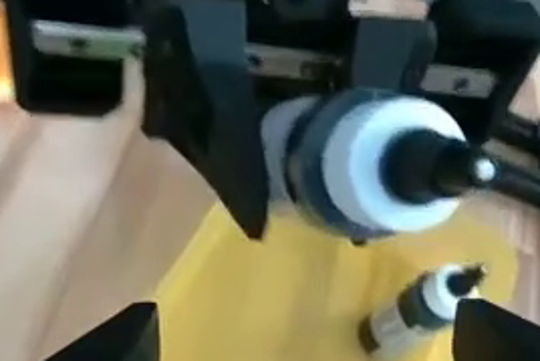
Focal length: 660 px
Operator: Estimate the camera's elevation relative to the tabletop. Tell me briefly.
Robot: The lens's height over the tabletop is 39.4 cm.
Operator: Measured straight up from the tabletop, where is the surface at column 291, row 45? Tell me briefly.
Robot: Measured up from the tabletop, the surface at column 291, row 45 is at 22.5 cm.
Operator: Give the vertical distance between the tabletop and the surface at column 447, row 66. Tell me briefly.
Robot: The surface at column 447, row 66 is 23.1 cm above the tabletop.
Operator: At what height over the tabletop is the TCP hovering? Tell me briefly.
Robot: The fingertips are 29.6 cm off the tabletop.
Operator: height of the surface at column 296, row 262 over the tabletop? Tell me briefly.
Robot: Measured up from the tabletop, the surface at column 296, row 262 is at 0.0 cm.
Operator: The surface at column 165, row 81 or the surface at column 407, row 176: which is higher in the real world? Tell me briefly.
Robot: The one that's higher is the surface at column 407, row 176.
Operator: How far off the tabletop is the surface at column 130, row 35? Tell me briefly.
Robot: The surface at column 130, row 35 is 21.9 cm above the tabletop.
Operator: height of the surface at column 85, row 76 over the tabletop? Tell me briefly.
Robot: Relative to the tabletop, the height of the surface at column 85, row 76 is 19.8 cm.
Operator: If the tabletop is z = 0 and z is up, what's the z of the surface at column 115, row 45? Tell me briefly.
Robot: Measured up from the tabletop, the surface at column 115, row 45 is at 21.6 cm.
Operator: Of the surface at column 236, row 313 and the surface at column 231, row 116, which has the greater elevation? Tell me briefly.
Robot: The one that's higher is the surface at column 231, row 116.
